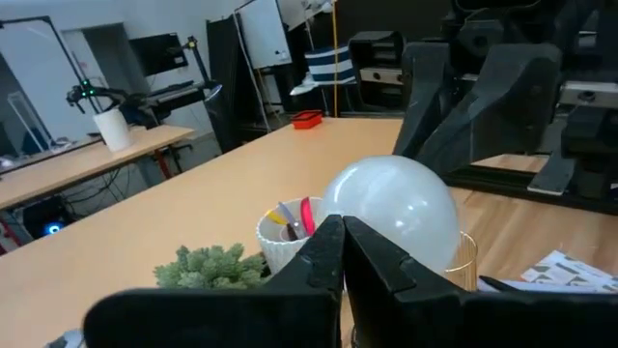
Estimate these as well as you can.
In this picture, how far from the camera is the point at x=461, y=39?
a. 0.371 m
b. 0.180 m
b
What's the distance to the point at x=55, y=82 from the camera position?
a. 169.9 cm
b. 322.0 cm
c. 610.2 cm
b
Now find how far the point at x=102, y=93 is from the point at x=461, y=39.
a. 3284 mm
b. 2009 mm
a
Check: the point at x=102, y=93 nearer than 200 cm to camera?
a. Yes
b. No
b
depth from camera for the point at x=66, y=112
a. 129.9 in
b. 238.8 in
a
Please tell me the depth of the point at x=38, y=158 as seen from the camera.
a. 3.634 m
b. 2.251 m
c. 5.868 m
b
